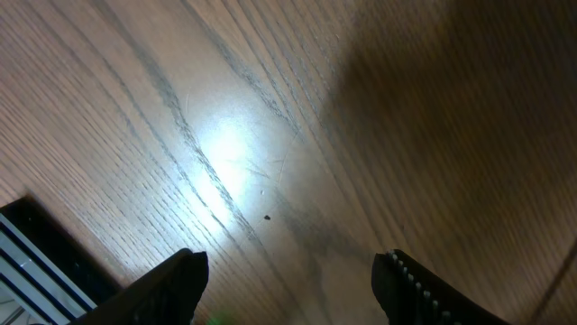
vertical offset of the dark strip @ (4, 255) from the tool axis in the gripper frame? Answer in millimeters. Down 93 millimeters
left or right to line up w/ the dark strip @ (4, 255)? Left
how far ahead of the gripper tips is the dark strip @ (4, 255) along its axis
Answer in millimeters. 101 millimeters
